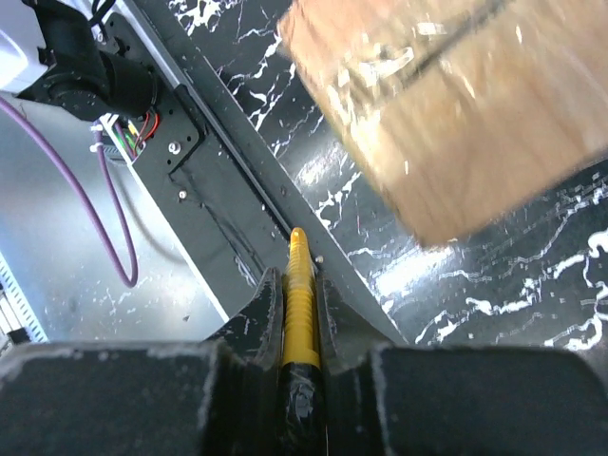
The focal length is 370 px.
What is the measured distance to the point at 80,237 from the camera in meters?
0.53

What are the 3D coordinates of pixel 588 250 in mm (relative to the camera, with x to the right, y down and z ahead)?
(218, 14, 286)

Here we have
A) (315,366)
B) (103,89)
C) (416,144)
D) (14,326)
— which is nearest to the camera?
(315,366)

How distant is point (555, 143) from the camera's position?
106 millimetres

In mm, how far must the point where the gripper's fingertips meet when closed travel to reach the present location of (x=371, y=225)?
217

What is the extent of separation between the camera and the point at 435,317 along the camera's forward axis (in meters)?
0.34

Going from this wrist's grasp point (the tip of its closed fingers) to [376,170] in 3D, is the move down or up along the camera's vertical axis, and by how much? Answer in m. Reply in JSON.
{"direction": "up", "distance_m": 0.041}

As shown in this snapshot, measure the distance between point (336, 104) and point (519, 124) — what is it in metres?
0.06

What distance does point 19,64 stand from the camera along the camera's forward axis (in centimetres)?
28.3

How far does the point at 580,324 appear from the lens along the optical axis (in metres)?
0.29

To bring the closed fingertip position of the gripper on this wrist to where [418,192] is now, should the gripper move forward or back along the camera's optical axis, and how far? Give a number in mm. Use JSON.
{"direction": "back", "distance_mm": 26}

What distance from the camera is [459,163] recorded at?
0.12 meters

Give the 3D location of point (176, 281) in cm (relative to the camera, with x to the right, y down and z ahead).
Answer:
(-16.4, 6.2, 46.4)

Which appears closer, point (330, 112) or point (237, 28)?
point (330, 112)

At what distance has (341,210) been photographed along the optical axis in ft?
1.20

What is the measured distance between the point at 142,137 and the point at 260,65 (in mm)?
176

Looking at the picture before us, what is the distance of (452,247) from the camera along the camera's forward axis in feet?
1.07

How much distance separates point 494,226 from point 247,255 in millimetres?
249

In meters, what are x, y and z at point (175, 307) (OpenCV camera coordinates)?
(-0.168, 0.095, 0.471)

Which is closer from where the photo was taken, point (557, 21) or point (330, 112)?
point (557, 21)

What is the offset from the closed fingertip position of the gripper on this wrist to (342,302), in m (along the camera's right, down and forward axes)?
(0.012, 0.001, -0.042)

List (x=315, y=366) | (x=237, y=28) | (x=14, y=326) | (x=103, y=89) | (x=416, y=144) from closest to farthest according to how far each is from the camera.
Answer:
(x=315, y=366)
(x=416, y=144)
(x=103, y=89)
(x=237, y=28)
(x=14, y=326)

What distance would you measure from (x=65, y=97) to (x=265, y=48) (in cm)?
19.2

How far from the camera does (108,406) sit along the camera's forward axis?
31mm

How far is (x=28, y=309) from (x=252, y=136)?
51.1cm

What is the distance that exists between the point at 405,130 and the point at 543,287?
0.831 ft
